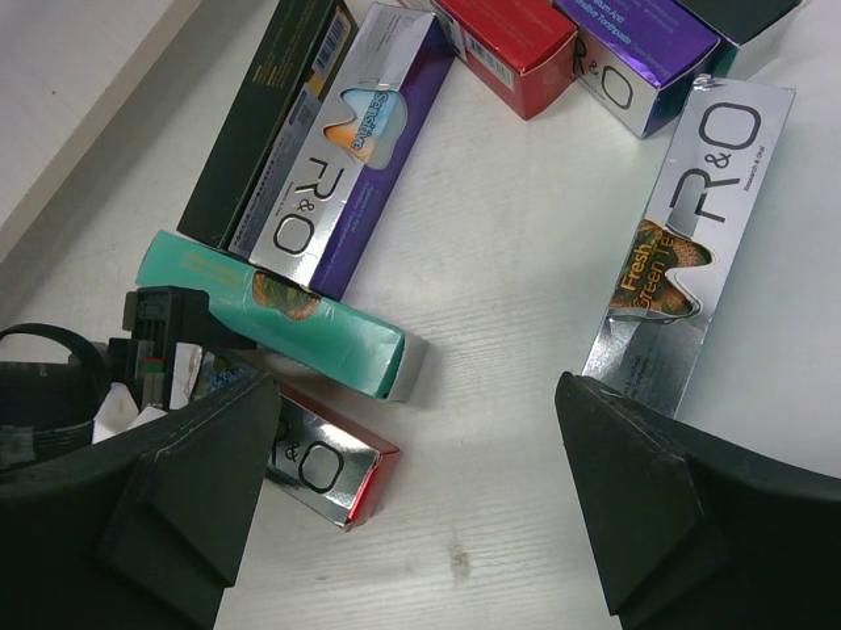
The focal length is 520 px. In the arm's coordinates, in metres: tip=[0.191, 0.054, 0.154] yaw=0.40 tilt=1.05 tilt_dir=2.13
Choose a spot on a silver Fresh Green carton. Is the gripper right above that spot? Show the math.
Silver Fresh Green carton: pixel (683, 235)
Spot straight below the gripper: (485, 389)
Error right in the image ≈ 0.104 m
Error up in the image ≈ 0.071 m
Image right, in the arm's axes = (cos(yaw), sin(yaw)) = (cos(0.40), sin(0.40)) = (0.921, 0.389)
Image up, in the arm's axes = (-sin(yaw), cos(yaw)) = (-0.389, 0.921)
Move = error right × image right + error up × image up = 0.104 × (0.921, 0.389) + 0.071 × (-0.389, 0.921) = (0.068, 0.106) m
Target = tip + move = (0.191, 0.054) + (0.068, 0.106) = (0.259, 0.160) m
Length of the move = √(0.068² + 0.106²) = 0.126 m
Lined up (within 0.02 m)? 0.126 ≥ 0.02, so no
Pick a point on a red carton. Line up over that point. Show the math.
Red carton: pixel (322, 460)
Spot straight below the gripper: (485, 389)
Error right in the image ≈ -0.082 m
Error up in the image ≈ -0.038 m
Image right, in the arm's axes = (cos(yaw), sin(yaw)) = (cos(0.40), sin(0.40)) = (0.921, 0.389)
Image up, in the arm's axes = (-sin(yaw), cos(yaw)) = (-0.389, 0.921)
Move = error right × image right + error up × image up = -0.082 × (0.921, 0.389) + (-0.038) × (-0.389, 0.921) = (-0.061, -0.067) m
Target = tip + move = (0.191, 0.054) + (-0.061, -0.067) = (0.130, -0.013) m
Length of the move = √((-0.061)² + (-0.067)²) = 0.091 m
Lined up already (within 0.02 m)? 0.091 ≥ 0.02, so no
